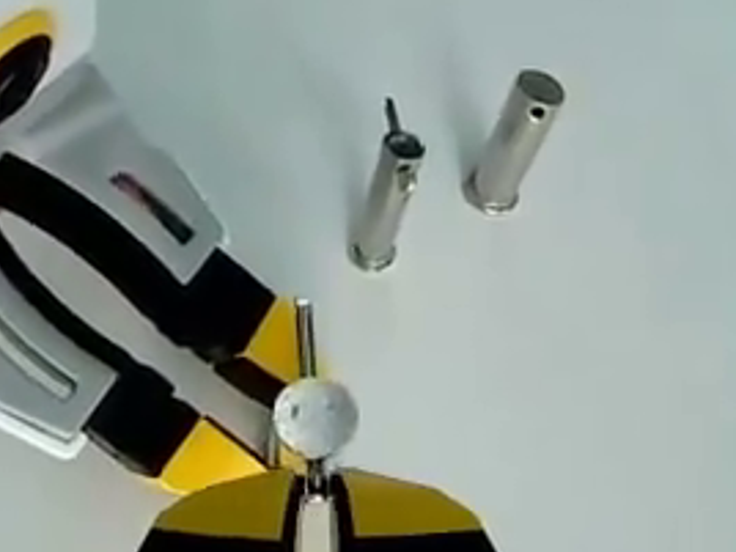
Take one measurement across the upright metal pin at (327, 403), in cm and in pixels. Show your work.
Actual span ≈ 1.7 cm
Endpoints: (282, 394), (354, 409)
Span in pixels = sqrt((354 - 282)^2 + (409 - 394)^2) = 74 px
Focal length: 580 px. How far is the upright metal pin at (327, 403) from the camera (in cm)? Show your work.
Depth = focal length * actual span / span in pixels = 580 * 1.7 / 74 = 13.3 cm
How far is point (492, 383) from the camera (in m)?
0.193
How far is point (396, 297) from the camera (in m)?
0.213
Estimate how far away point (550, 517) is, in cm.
16.3
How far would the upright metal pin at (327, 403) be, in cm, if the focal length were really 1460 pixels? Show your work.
Depth = focal length * actual span / span in pixels = 1460 * 1.7 / 74 = 33.5 cm
